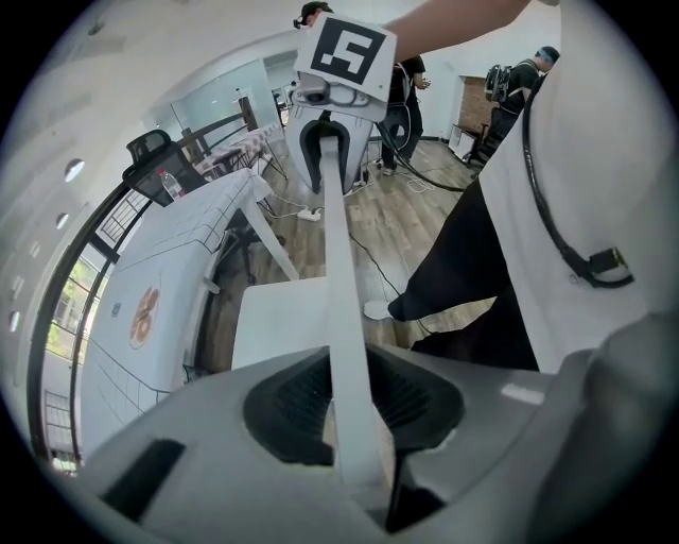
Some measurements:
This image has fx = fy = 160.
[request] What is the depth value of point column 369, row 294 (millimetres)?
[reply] I'd estimate 985 millimetres.
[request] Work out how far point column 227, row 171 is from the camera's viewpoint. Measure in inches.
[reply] 37.4 inches or so.
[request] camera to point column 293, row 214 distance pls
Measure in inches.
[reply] 59.8 inches or so.
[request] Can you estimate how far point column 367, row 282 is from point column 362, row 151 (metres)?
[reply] About 0.904 metres, straight-line.
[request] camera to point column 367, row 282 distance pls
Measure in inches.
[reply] It's about 40.7 inches away.
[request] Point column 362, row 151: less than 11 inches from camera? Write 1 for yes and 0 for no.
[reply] 1
